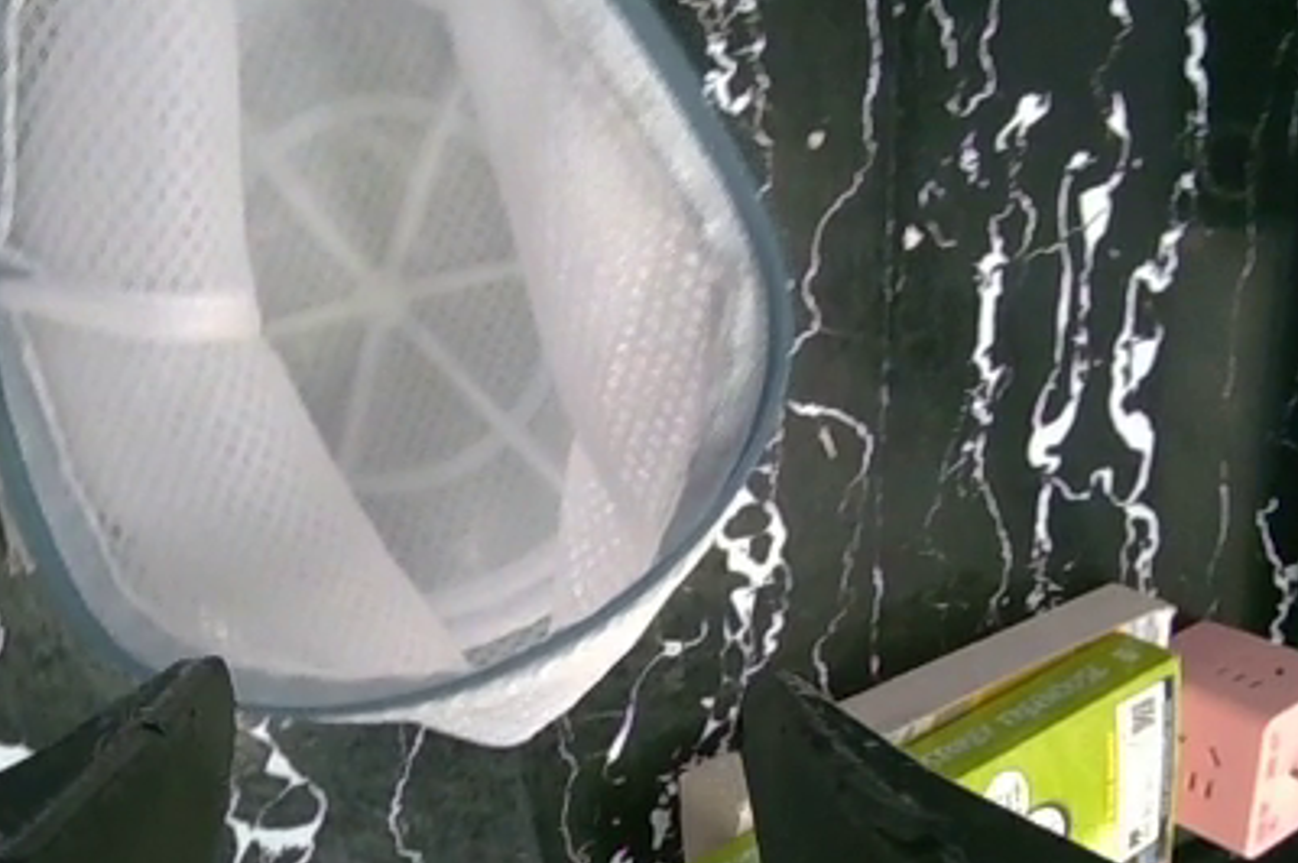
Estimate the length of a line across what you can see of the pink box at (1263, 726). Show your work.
Real size ≈ 7.8 cm
Edge pixels: (1263, 640), (1263, 851)
Size in pixels = 851 - 640 = 211 px
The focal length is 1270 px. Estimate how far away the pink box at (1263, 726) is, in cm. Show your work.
Distance from the camera = focal length · real size / size in pixels = 1270 · 7.8 / 211 = 46.9 cm
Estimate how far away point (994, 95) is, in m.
0.38
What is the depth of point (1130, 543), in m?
0.47
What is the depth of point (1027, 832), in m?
0.09
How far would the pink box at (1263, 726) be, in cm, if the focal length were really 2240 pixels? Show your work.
Distance from the camera = focal length · real size / size in pixels = 2240 · 7.8 / 211 = 82.8 cm
